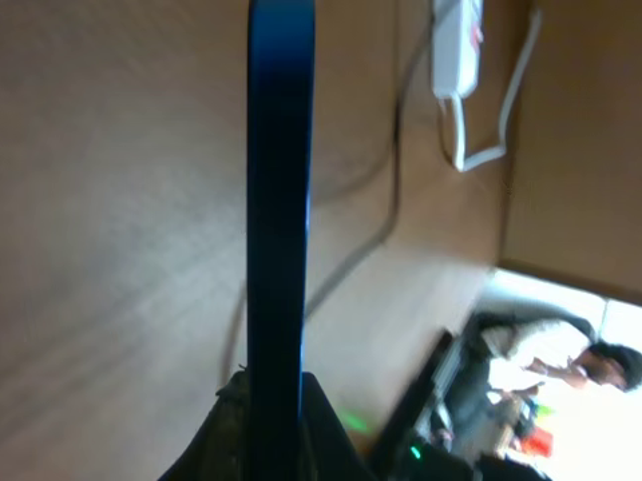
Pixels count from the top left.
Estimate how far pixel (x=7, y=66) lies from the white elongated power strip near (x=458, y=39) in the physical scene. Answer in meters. roughly 0.357 m
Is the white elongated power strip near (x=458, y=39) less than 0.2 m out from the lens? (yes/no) no
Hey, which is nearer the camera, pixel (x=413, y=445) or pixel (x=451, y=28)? pixel (x=451, y=28)
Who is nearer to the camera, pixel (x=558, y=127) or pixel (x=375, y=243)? pixel (x=375, y=243)
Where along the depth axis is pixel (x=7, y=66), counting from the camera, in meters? roughly 0.124 m
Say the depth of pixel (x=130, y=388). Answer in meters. roughly 0.185 m
